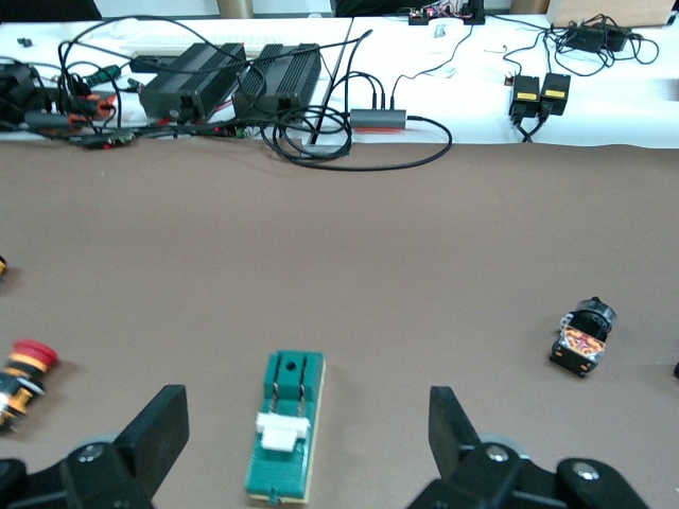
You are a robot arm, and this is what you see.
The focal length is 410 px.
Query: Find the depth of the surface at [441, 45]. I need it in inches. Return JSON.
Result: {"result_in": 36.8}
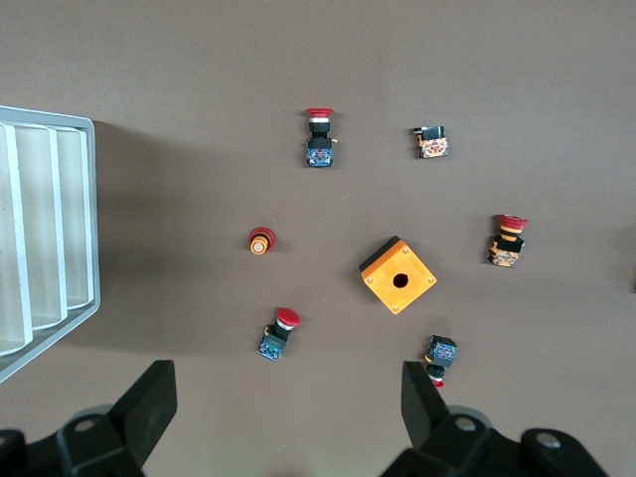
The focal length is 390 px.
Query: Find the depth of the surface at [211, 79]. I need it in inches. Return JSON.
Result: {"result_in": 20.7}
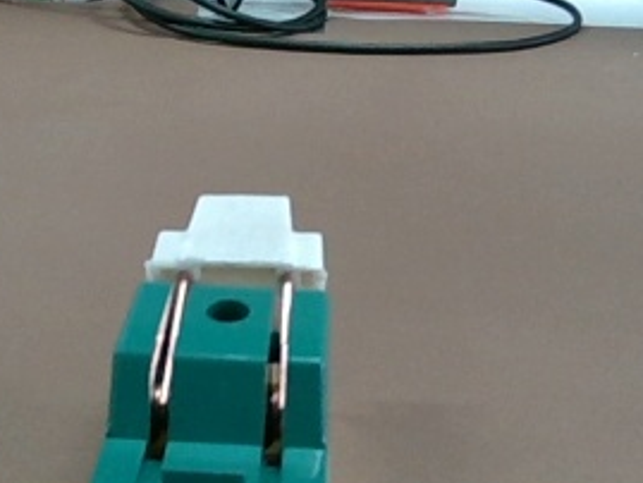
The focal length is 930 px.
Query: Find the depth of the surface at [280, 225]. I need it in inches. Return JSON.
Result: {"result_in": 8.3}
